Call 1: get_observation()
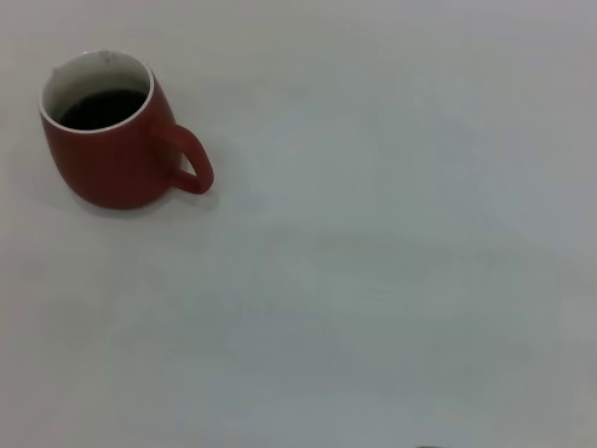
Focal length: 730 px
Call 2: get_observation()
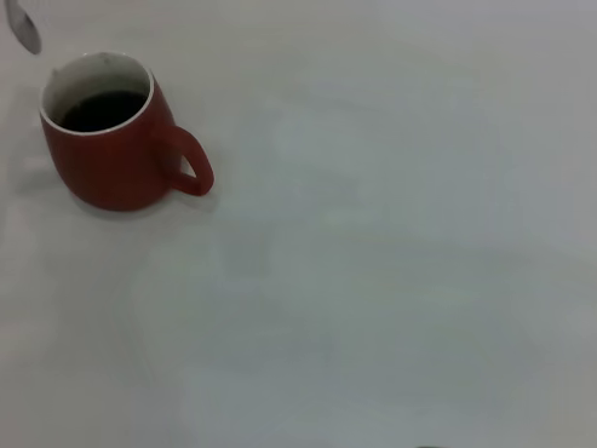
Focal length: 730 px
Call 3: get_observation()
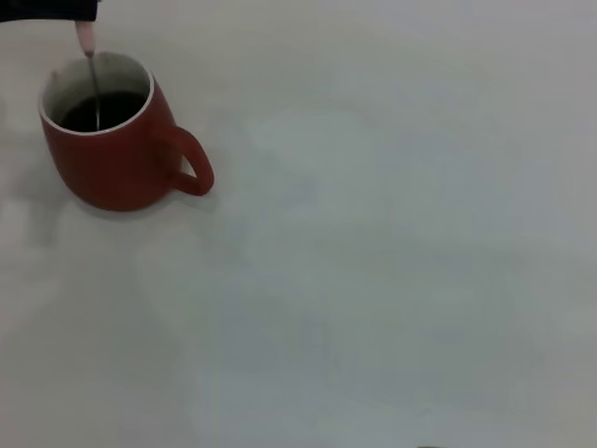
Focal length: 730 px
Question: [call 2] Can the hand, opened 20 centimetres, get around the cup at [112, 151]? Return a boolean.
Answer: true

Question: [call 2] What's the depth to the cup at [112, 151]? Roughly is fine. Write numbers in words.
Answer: fifty-one centimetres

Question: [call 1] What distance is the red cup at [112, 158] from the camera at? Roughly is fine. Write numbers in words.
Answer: fifty-two centimetres

